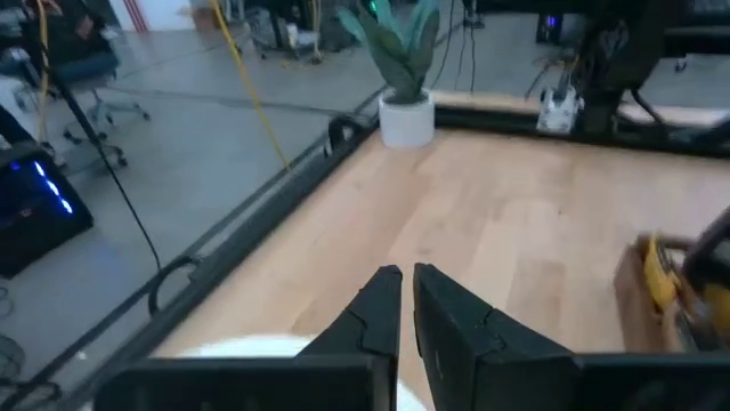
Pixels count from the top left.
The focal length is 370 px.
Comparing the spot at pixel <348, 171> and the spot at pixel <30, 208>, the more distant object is the spot at pixel <30, 208>.
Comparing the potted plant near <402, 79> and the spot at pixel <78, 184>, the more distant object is the spot at pixel <78, 184>.
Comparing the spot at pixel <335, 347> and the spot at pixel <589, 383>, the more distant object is the spot at pixel <335, 347>.
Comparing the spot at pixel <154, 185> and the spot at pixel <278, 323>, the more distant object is the spot at pixel <154, 185>.
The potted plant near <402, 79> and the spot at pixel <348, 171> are 0.17 meters apart.
